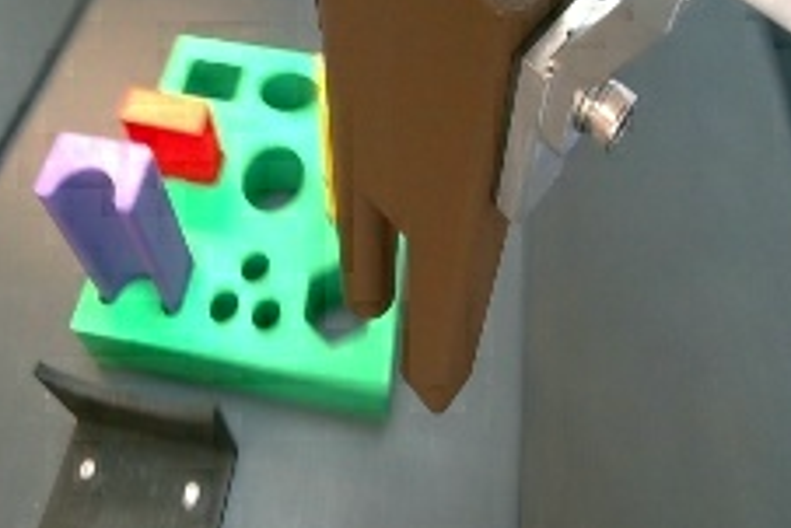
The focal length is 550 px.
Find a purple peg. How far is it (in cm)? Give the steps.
Position in the image: (99, 176)
Endpoints: (75, 249), (167, 191)
Apparent size = √((167 - 75)² + (249 - 191)²) = 109 px
Actual size ≈ 6.7 cm
Depth = focal length · actual size / apparent size = 550 · 6.7 / 109 = 33.8 cm
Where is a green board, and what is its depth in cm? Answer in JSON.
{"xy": [264, 312], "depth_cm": 40.7}
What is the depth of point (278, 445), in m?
0.404
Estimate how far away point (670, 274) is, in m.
0.373
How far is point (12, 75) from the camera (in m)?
0.525
